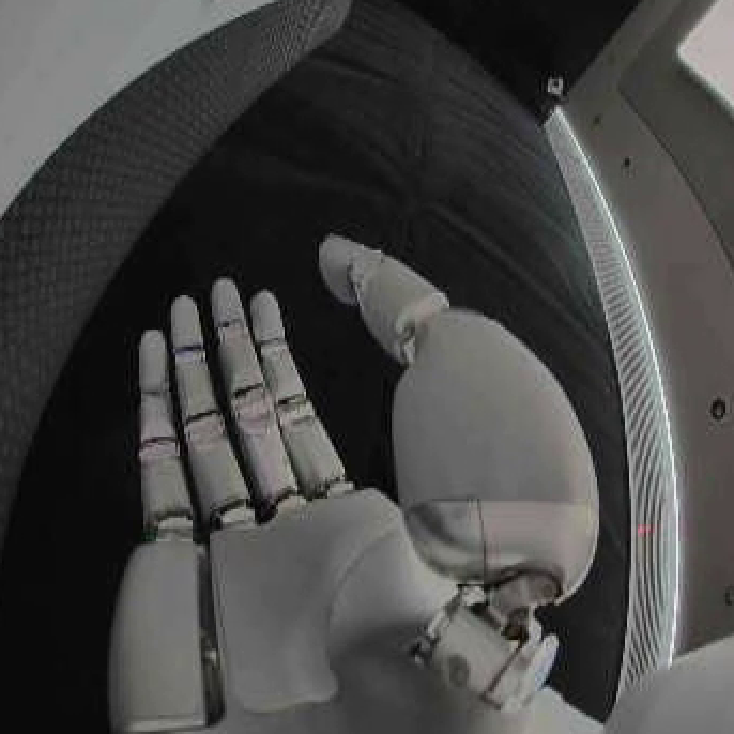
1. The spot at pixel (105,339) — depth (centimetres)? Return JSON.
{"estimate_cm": 17.9}
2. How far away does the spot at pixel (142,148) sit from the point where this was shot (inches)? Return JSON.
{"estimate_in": 5.9}
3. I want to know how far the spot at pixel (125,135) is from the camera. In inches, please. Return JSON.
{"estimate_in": 5.0}
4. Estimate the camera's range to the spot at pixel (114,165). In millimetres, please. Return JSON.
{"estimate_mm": 131}
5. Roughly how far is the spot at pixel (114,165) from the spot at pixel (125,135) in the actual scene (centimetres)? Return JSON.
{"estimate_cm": 1.8}
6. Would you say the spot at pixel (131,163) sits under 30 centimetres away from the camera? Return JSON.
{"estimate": true}
